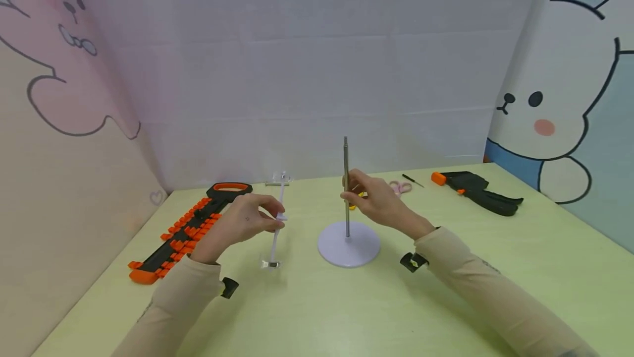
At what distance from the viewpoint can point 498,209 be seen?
52.9cm

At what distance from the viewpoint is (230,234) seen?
32.6 cm

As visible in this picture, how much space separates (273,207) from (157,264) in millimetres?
274

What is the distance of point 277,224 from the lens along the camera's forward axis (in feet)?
1.313

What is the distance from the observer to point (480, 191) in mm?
582

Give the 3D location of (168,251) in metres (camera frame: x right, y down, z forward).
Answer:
(-0.316, 0.170, 0.497)

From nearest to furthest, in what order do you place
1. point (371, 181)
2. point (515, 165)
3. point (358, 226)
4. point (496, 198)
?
point (371, 181), point (358, 226), point (496, 198), point (515, 165)

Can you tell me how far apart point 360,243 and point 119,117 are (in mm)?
664

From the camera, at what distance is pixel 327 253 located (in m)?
0.470

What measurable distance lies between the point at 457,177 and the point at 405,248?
1.021ft

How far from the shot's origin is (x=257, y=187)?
2.290ft

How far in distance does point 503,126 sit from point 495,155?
0.303 ft

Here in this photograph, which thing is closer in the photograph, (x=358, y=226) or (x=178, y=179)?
(x=358, y=226)

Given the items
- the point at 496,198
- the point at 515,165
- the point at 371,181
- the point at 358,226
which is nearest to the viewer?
the point at 371,181

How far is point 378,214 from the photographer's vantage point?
1.177ft

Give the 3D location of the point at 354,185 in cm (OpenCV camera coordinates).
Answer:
(6.3, 1.4, 41.3)

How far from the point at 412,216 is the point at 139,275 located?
19.93 inches

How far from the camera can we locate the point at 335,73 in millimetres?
557

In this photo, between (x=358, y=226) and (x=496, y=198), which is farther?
(x=496, y=198)

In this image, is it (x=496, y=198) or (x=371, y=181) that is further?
(x=496, y=198)

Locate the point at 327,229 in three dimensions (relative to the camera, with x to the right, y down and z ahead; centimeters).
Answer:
(2.0, 12.4, 51.7)

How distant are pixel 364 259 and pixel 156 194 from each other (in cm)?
58.5

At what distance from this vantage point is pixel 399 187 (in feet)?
2.101
